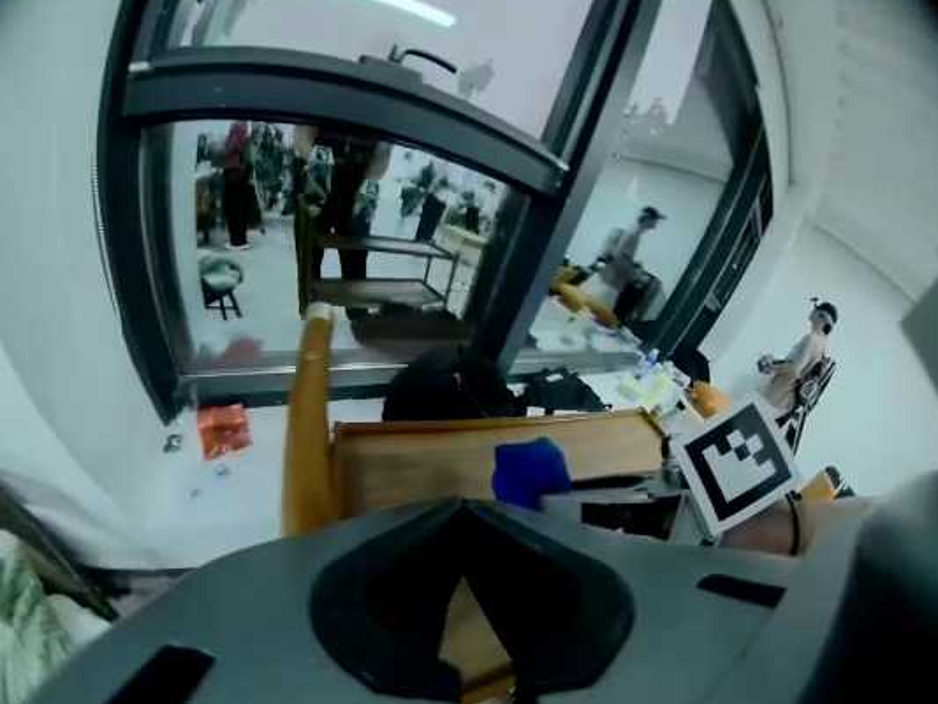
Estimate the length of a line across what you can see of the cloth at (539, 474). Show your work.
Real size: about 7.1 cm
Endpoints: (492, 482), (567, 470)
Size in pixels = sqrt((567 - 492)^2 + (482 - 470)^2) = 76 px
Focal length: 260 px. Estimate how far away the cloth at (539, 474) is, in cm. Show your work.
Depth = focal length * real size / size in pixels = 260 * 7.1 / 76 = 24.3 cm
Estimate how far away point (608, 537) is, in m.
0.061
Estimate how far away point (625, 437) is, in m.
0.474
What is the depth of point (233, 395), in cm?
52.6
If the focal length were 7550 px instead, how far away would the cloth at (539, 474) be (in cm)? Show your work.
Depth = focal length * real size / size in pixels = 7550 * 7.1 / 76 = 705.3 cm
